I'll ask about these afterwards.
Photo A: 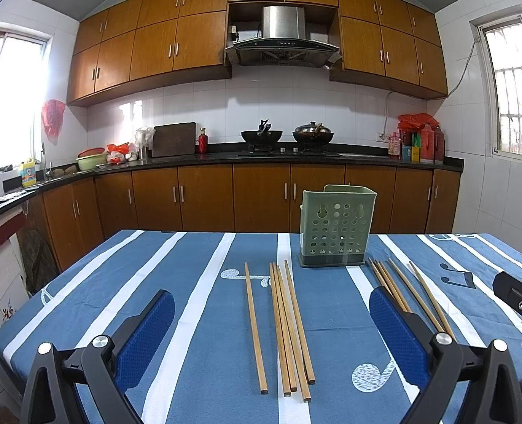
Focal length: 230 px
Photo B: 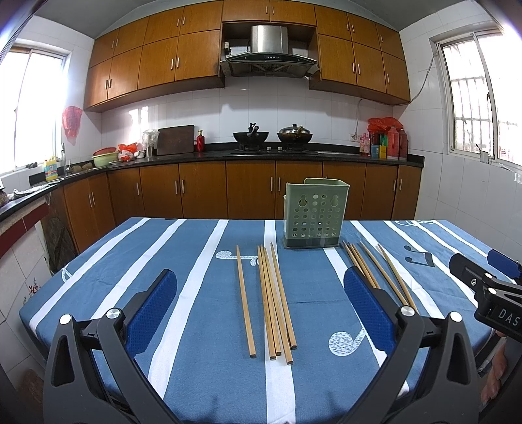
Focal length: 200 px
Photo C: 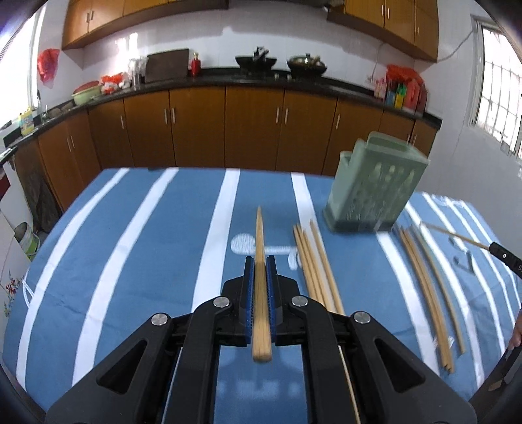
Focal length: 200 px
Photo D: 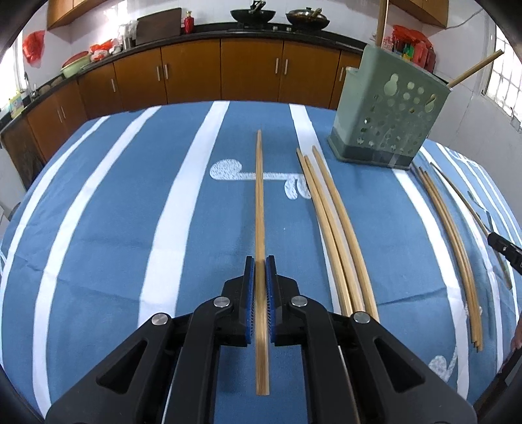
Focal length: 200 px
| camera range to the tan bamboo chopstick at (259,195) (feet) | 0.5 |
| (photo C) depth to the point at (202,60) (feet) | 4.4 |
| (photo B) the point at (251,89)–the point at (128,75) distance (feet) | 4.3 |
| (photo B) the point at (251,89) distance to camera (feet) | 5.9 |
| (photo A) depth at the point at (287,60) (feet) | 5.5 |
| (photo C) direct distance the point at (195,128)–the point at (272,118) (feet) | 1.7 |
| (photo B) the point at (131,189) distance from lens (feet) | 4.9 |
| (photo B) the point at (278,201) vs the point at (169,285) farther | point at (278,201) |
